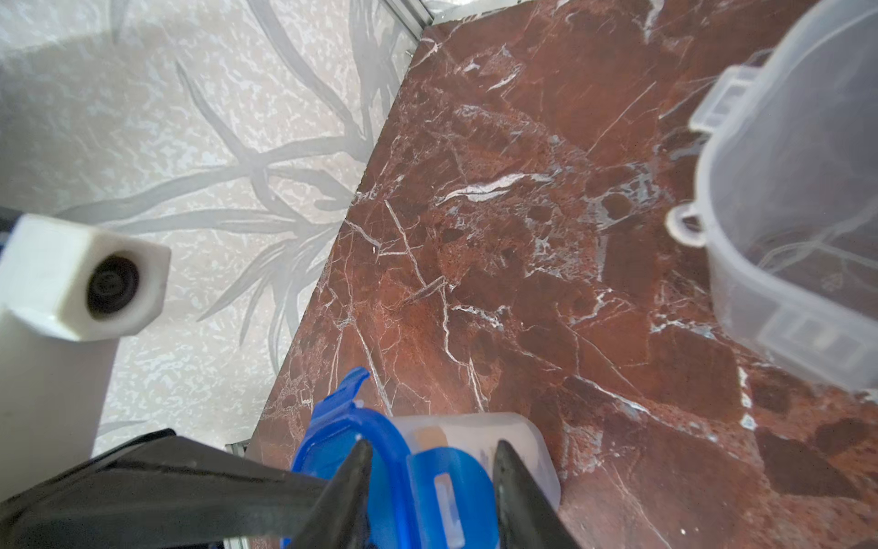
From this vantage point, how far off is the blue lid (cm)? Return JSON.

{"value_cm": 10.0}

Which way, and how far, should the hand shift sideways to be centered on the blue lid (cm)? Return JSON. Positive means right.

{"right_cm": -0.6}

